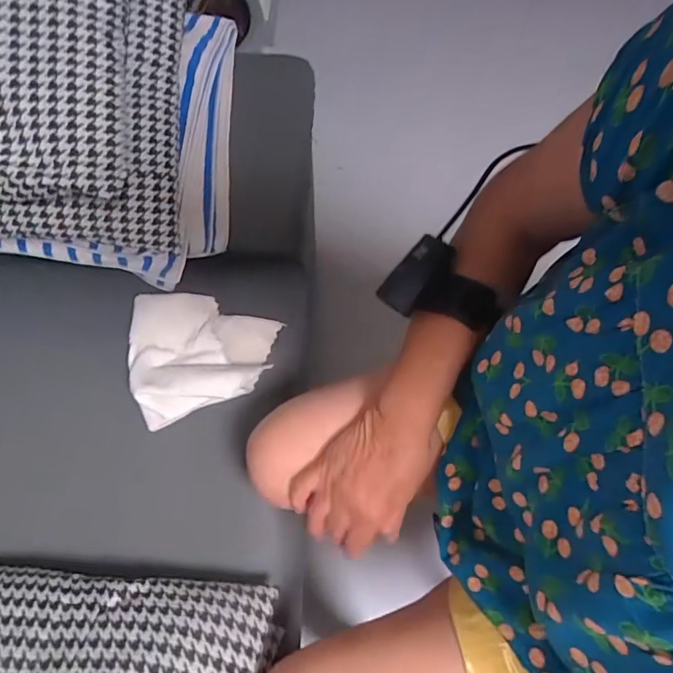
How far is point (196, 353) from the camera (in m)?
0.561
